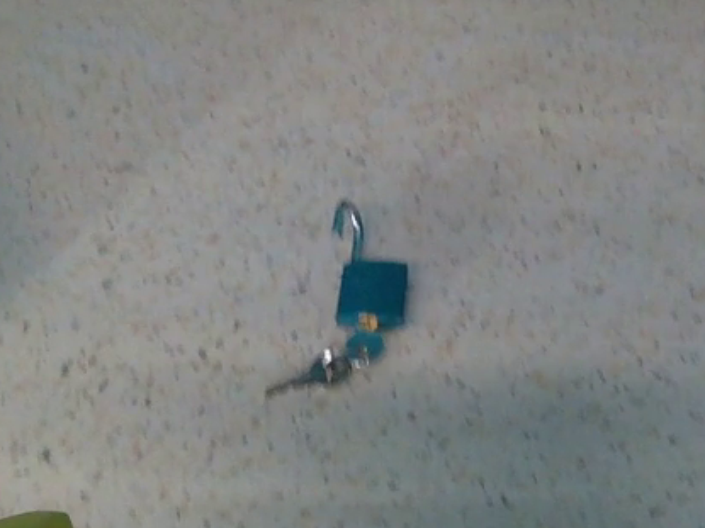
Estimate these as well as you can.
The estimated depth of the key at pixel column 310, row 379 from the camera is 23.1 cm.
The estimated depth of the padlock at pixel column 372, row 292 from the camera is 23.9 cm.
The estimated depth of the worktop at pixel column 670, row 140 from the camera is 29.2 cm.
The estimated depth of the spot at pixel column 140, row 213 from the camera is 28.0 cm.
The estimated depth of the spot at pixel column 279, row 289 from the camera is 25.4 cm.
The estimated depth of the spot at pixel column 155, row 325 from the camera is 24.8 cm.
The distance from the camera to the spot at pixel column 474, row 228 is 26.7 cm.
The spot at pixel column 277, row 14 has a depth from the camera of 35.8 cm.
